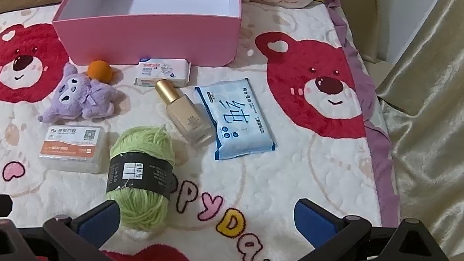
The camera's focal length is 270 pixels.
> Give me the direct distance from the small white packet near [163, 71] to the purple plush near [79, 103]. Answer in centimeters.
13.9 cm
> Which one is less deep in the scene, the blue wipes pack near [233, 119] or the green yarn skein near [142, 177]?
The green yarn skein
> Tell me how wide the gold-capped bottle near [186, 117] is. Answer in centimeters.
3.8 cm
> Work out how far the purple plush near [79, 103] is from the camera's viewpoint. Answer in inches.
14.4 in
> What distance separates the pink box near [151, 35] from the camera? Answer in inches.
14.7 in
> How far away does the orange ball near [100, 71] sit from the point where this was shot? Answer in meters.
0.396 m
